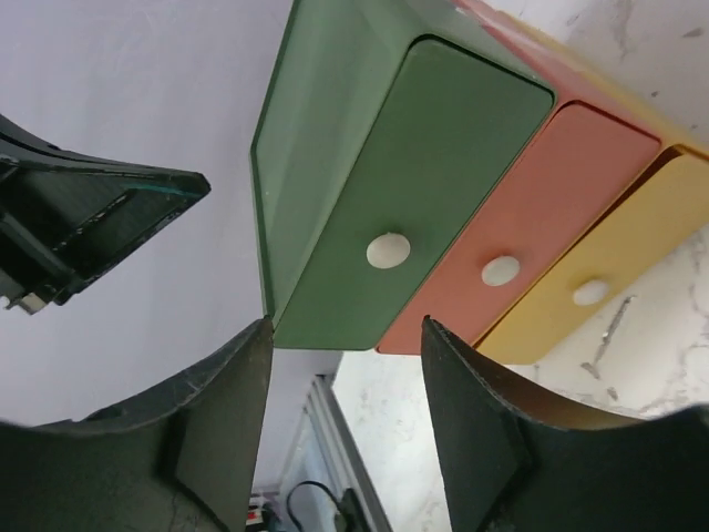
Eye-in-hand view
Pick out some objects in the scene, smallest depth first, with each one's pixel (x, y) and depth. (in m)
- green drawer box: [384, 126]; 0.167 m
- yellow drawer box: [665, 210]; 0.232 m

